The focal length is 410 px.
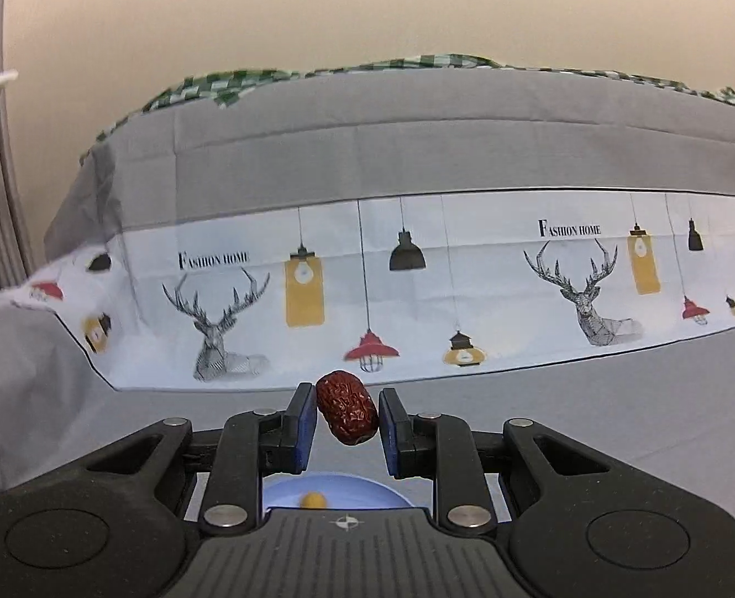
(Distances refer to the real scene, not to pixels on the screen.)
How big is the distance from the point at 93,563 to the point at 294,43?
914mm

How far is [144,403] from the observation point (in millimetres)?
533

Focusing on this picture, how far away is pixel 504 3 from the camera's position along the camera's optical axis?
70.8 cm

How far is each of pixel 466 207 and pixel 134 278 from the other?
596 mm

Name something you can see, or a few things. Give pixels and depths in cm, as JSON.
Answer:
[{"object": "wrinkled dark red date", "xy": [347, 413], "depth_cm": 12.8}]

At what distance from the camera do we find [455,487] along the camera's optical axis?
0.066 metres

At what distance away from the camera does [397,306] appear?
65.5cm

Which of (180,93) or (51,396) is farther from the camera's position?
(180,93)

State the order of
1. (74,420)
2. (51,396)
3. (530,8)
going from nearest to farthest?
(51,396), (74,420), (530,8)

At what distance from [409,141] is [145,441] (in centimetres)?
66.5

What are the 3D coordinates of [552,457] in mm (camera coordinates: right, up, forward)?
(41, -35, 81)

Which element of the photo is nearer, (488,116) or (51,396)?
(51,396)

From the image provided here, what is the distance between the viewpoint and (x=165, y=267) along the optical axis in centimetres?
66.5

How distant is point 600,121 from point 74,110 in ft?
3.892

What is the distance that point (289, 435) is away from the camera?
0.096 metres

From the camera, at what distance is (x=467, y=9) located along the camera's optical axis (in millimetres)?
717

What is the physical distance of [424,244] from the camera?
663 millimetres

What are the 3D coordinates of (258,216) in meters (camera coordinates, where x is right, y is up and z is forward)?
(-0.183, 0.139, 0.670)
